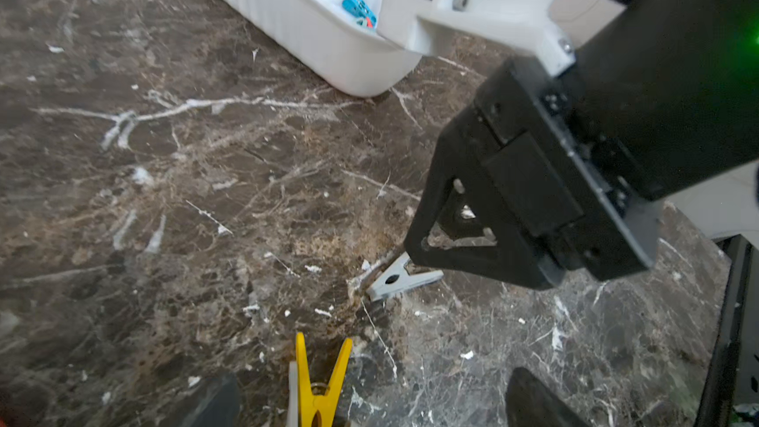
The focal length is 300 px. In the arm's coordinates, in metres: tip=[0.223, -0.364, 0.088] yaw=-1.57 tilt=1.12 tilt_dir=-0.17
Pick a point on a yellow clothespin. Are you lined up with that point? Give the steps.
Yellow clothespin: at (316, 405)
Going straight down, the gripper lands at: (326, 405)
Offset right in the image ≈ -0.005 m
Offset up in the image ≈ 0.000 m
Image right, in the arm's axes = (cos(yaw), sin(yaw)) = (cos(-1.57), sin(-1.57)) = (0.001, -1.000)
Image up, in the arm's axes = (-sin(yaw), cos(yaw)) = (1.000, 0.001)
Move = offset right × image right + offset up × image up = -0.005 × (0.001, -1.000) + 0.000 × (1.000, 0.001) = (0.000, 0.005) m
Target = tip + move = (0.223, -0.364) + (0.000, 0.005) = (0.223, -0.359) m
Distance to move = √(0.000² + 0.005²) = 0.005 m
Lined up (within 0.02 m)? 0.005 < 0.02, so yes
